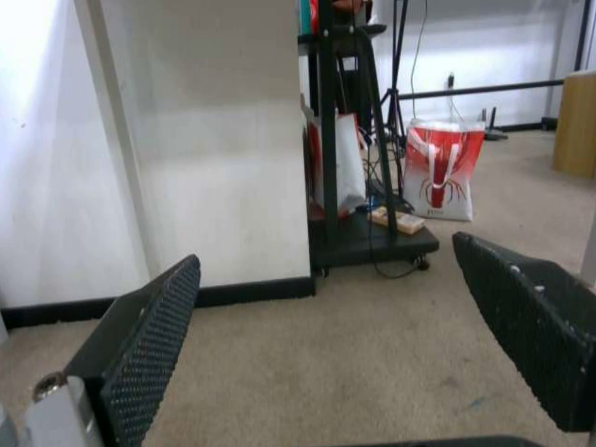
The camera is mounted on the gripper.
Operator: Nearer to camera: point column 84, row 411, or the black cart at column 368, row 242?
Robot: point column 84, row 411
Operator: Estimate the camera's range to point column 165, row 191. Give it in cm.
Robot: 84.9
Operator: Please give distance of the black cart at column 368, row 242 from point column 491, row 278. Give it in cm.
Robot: 94.3
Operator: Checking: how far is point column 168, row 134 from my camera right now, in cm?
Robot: 81.2
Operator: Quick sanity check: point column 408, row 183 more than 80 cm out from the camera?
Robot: Yep.
